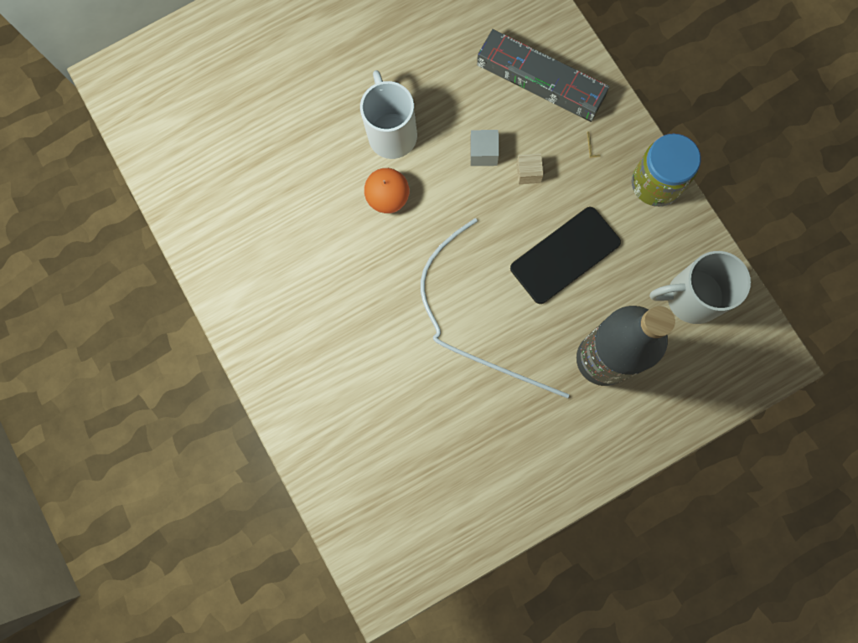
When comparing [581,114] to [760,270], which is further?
[760,270]

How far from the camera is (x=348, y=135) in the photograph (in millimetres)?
1143

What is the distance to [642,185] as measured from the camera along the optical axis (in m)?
1.07

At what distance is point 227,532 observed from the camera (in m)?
1.78

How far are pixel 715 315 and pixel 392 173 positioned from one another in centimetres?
46.8

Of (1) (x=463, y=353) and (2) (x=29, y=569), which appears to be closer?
(1) (x=463, y=353)

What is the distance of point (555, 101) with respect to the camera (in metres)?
1.13

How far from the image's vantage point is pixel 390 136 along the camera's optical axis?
1056mm

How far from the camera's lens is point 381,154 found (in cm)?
112.5

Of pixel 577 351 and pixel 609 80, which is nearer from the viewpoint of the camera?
pixel 577 351

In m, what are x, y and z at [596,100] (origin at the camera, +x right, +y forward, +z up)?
(0.236, 1.102, 0.311)

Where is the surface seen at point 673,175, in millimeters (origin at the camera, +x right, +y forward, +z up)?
(317, 1013, 190)

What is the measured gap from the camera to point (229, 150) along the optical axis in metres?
1.15

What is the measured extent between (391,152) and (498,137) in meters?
0.16

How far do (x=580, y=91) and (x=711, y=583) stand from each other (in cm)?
117.1

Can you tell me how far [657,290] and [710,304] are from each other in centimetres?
11.3

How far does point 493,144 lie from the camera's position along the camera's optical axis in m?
1.09
